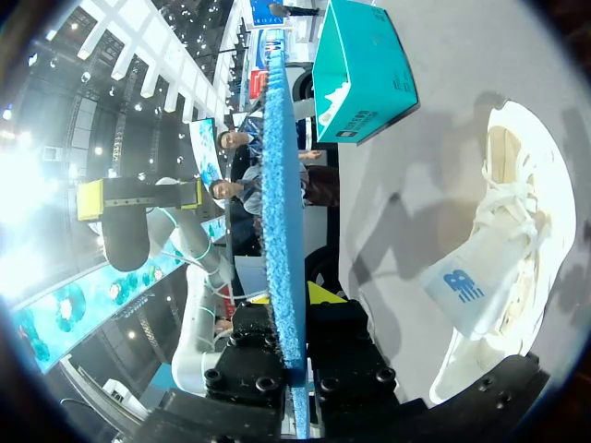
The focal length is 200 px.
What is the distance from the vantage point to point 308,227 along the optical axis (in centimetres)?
266.3

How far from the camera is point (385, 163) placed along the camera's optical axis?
0.447 m

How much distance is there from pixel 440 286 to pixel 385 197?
41.1 centimetres

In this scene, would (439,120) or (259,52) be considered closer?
(439,120)

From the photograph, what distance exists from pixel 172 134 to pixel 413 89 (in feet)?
22.263

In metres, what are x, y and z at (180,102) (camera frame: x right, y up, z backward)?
(-4.083, 3.770, -5.017)

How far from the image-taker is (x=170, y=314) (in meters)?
4.616

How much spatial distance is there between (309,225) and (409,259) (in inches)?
91.01

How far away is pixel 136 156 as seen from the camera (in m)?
3.722

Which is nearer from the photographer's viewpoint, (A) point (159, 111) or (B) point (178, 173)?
(A) point (159, 111)

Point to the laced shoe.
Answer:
[503, 258]

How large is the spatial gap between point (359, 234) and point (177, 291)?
666.0 cm

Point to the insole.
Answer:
[282, 212]

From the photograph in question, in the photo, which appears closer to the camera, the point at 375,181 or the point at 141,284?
the point at 375,181

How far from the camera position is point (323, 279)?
260.2 centimetres

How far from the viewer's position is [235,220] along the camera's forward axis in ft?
9.196

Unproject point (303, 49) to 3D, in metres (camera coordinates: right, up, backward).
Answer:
(0.101, 4.519, -4.016)

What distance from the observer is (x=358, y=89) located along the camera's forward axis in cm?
26.6

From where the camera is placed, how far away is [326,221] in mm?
2657
